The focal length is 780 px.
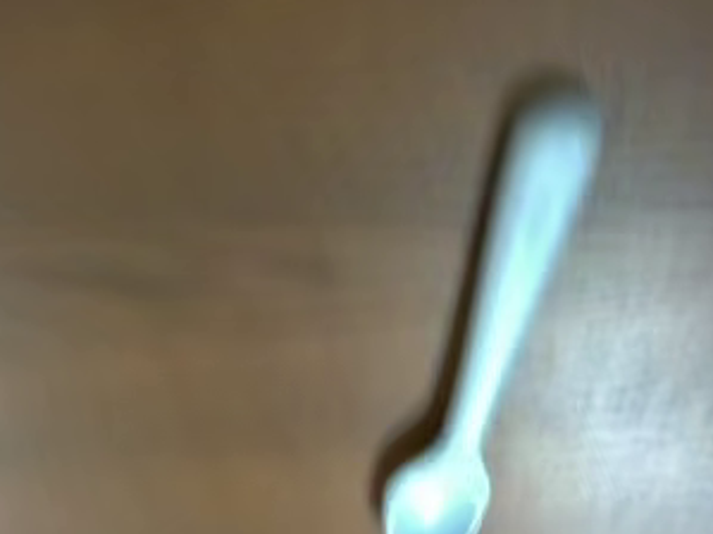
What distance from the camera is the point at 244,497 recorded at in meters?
0.252

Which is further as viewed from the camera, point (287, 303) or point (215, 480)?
point (215, 480)

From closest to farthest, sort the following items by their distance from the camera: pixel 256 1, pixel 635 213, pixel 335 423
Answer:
pixel 256 1
pixel 635 213
pixel 335 423

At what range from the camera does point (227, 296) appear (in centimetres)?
21.6

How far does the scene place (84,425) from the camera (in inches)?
9.37

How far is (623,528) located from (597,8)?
164mm

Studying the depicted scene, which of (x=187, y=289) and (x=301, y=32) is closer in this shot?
(x=301, y=32)

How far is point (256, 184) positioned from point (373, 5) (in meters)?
0.052

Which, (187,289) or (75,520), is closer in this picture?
(187,289)

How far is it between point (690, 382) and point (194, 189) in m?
0.150

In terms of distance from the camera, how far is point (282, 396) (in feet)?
0.762

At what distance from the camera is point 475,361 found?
227 mm

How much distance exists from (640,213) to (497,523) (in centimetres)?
11.3

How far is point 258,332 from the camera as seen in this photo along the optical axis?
0.222 meters

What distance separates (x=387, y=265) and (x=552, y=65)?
0.208 ft

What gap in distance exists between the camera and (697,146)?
0.649 ft

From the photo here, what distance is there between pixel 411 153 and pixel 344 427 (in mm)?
89

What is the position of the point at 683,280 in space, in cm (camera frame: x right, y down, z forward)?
(8.5, 0.4, 21.5)

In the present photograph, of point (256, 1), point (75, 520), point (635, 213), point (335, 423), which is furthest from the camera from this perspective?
point (75, 520)

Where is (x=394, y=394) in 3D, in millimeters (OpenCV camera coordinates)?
(11, 38, 232)

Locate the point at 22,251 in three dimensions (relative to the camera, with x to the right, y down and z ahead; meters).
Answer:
(-0.094, -0.005, 0.209)

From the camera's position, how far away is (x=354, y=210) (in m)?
0.204

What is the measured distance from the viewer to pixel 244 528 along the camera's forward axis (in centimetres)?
25.9
